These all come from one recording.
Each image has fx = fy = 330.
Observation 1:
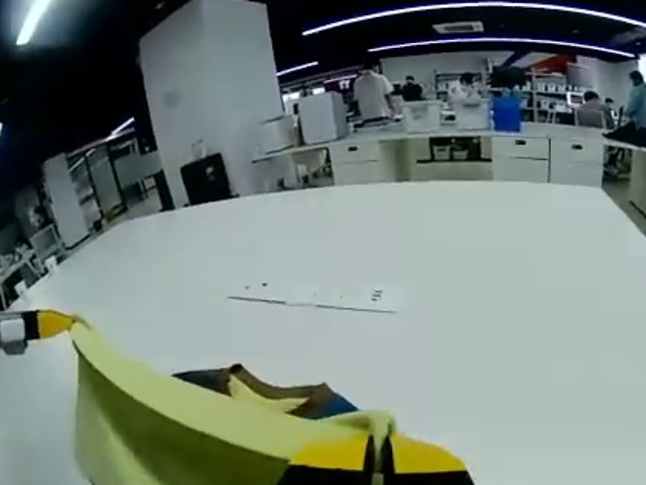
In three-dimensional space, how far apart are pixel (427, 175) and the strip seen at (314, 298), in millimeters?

3721

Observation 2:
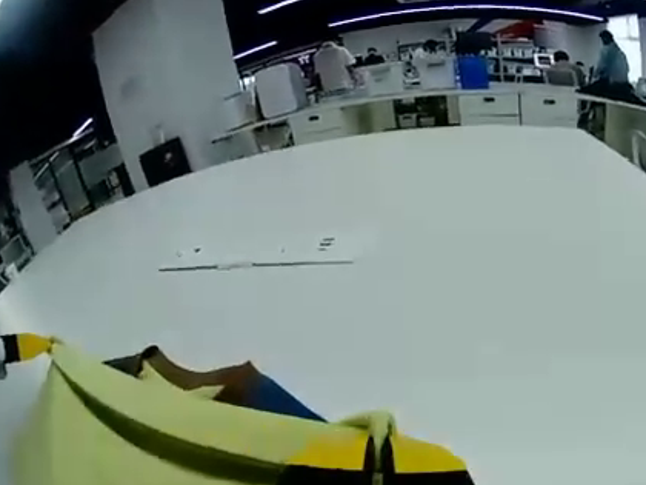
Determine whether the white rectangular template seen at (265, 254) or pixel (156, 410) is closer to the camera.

pixel (156, 410)

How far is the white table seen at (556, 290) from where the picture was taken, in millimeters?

201

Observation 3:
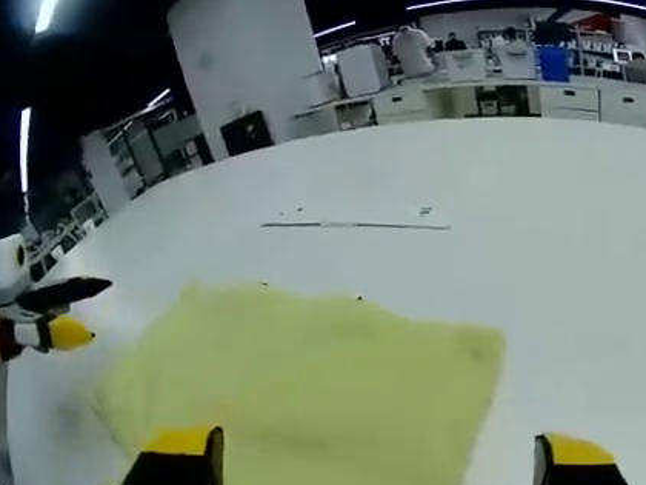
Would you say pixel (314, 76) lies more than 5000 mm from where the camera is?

No

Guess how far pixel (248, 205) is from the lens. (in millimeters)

639

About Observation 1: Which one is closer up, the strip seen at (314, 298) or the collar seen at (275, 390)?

collar

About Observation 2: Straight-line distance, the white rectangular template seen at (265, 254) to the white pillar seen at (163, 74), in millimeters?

2755

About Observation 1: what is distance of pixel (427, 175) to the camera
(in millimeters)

3836

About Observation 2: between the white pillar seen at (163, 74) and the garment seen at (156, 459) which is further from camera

white pillar

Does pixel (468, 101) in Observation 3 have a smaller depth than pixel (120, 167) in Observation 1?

Yes

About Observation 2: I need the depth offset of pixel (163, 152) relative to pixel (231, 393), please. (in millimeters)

2234

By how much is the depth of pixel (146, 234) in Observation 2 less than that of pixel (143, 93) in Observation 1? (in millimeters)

2226

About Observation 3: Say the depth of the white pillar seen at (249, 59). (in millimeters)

2477

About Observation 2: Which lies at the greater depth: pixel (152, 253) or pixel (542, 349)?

pixel (152, 253)

